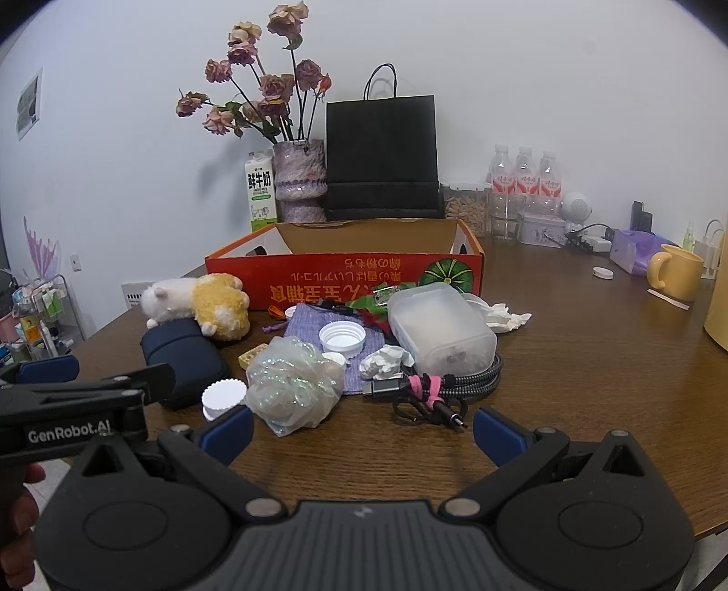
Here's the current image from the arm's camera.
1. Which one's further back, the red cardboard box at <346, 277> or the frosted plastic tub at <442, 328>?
The red cardboard box is deeper.
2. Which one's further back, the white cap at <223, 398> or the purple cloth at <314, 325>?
The purple cloth is deeper.
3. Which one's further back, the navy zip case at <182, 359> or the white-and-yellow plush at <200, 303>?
The white-and-yellow plush is deeper.
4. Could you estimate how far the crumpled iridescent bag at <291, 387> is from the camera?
I'd estimate 8.0 inches.
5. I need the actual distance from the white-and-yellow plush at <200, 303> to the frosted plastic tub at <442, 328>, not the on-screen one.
Straight line: 9.2 inches.
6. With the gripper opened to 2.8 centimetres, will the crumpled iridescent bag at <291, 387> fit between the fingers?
no
